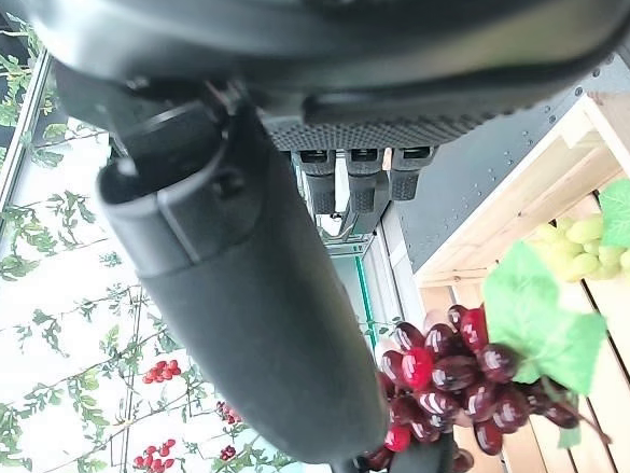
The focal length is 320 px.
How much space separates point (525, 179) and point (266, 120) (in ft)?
1.169

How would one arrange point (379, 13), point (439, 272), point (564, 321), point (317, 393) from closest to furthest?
point (379, 13)
point (317, 393)
point (564, 321)
point (439, 272)

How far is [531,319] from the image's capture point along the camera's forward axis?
5.85 inches

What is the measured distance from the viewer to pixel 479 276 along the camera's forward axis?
1.862 ft

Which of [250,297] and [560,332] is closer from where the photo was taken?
[250,297]

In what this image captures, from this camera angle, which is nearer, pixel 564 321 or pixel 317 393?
pixel 317 393

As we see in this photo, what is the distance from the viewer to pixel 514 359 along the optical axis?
0.488 ft

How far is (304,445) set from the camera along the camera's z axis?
2.76 inches

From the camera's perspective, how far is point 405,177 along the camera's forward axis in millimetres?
165

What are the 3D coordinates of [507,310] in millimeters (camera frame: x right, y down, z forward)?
(94, 36, 155)

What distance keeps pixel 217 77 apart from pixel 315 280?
0.037m

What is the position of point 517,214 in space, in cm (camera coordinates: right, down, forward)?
(24.8, -2.6, 39.5)

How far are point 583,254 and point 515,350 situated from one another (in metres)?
0.315

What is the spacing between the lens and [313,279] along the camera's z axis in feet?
0.199

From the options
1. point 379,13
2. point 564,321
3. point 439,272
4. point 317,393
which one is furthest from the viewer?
point 439,272

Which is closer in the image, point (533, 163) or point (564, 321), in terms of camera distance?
point (564, 321)

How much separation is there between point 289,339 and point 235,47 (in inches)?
1.82

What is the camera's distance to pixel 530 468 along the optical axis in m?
0.481

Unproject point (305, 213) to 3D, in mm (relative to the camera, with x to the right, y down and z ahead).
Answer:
(-2, -4, 64)

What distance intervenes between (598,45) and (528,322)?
5.44 inches

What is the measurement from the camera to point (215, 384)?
6.2cm

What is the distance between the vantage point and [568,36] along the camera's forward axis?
1.67 inches

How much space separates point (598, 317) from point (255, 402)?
6.07 inches
